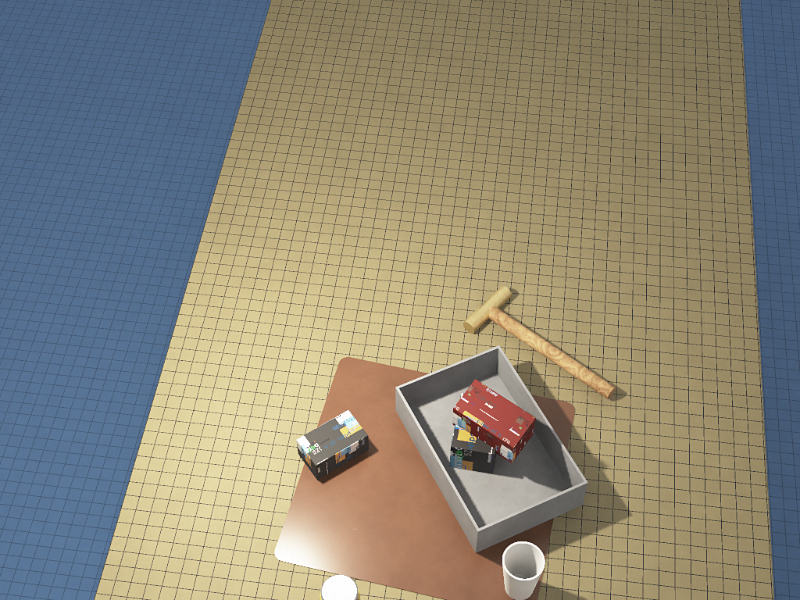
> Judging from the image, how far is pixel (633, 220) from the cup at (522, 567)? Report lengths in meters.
0.79 m
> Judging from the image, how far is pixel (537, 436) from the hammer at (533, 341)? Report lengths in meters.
0.19 m
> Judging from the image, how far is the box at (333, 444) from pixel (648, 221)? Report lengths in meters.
0.80 m
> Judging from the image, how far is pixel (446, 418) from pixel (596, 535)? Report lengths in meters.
0.33 m
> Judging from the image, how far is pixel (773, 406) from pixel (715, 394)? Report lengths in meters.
0.86 m
